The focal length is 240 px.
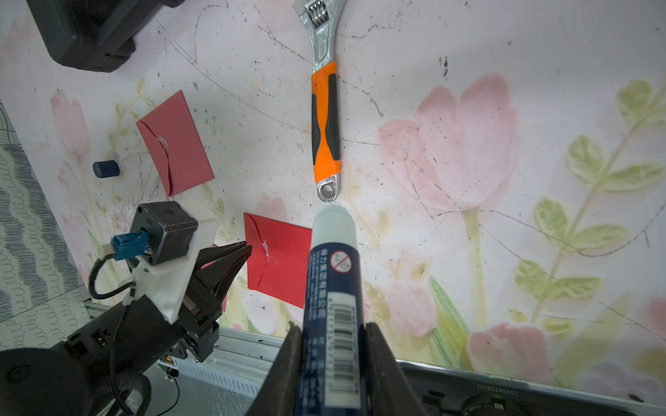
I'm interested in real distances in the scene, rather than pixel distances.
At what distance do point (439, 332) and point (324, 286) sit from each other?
0.217 m

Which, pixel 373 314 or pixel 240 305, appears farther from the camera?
pixel 240 305

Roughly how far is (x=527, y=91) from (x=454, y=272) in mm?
148

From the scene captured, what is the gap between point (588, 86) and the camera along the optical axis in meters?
0.157

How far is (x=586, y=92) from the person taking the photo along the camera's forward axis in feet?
0.520

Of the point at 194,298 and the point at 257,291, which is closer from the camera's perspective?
the point at 194,298

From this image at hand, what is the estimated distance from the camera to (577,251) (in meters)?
0.185

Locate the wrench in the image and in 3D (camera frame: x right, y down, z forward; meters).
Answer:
(324, 118), at (-0.008, -0.077, 0.217)

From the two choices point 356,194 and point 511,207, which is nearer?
point 511,207

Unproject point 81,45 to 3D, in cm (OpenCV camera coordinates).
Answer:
(-28.6, -17.1, 25.9)

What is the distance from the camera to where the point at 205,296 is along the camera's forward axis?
0.212 metres

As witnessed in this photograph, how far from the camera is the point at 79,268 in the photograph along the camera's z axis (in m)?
0.579

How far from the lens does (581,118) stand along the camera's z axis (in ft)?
0.534

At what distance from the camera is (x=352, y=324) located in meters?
0.083

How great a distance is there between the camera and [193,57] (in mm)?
273

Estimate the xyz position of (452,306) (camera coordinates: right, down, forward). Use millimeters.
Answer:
(117, 91, 236)

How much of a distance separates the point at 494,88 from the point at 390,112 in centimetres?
7.6

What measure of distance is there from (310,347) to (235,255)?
0.209 meters
